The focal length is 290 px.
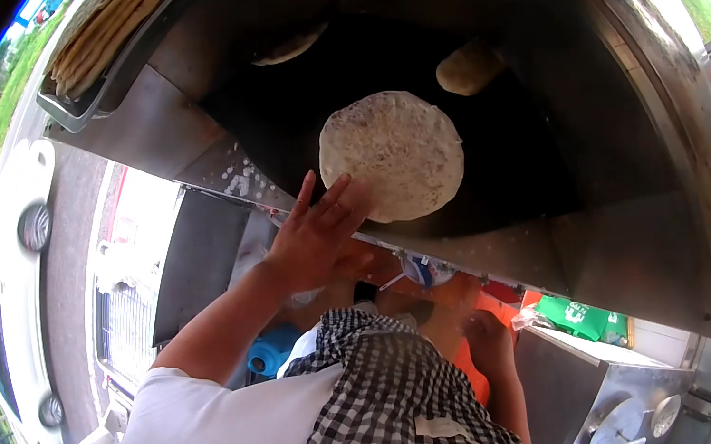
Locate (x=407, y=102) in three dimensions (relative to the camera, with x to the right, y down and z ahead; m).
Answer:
(0.078, -0.192, 0.434)

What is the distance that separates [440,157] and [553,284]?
0.302m

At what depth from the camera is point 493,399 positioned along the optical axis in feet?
1.195

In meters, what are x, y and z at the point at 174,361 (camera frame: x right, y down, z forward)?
(-0.230, 0.159, 0.280)

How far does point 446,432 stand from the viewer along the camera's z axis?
18.7cm

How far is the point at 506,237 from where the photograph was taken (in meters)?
0.433

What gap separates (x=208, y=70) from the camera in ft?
1.151

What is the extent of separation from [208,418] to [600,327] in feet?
5.389

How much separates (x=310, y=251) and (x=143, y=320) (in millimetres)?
681

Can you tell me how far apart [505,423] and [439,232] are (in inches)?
12.94

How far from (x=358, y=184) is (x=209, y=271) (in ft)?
1.895

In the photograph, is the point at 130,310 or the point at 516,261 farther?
the point at 130,310

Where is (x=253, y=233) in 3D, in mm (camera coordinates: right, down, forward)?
(-355, 34, 977)

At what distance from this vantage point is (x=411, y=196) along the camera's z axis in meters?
0.418

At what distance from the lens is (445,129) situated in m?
0.423

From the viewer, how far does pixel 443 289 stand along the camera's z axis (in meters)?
1.120

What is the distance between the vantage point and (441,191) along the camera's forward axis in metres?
0.411

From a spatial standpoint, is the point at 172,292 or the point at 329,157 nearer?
the point at 329,157

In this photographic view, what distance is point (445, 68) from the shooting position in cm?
42.5

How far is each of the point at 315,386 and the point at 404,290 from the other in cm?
97.6
